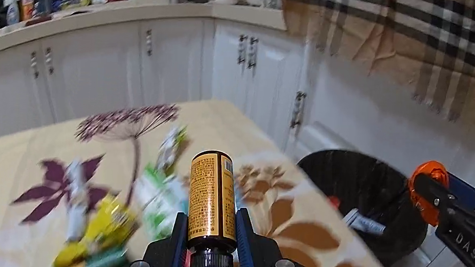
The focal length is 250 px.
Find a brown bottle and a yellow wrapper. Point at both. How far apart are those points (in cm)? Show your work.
Brown bottle: pixel (210, 198), depth: about 11.8 cm
Yellow wrapper: pixel (107, 231), depth: about 18.7 cm
Gap in the image plane: about 9.5 cm
Depth gap = 18.7 - 11.8 = 6.9 cm
Straight-line distance = sqrt(gap in the image plane^2 + depth gap^2) = sqrt(9.5^2 + 6.9^2) = 11.7 cm
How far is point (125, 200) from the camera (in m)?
0.24
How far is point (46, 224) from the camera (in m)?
0.20
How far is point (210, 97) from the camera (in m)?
1.28
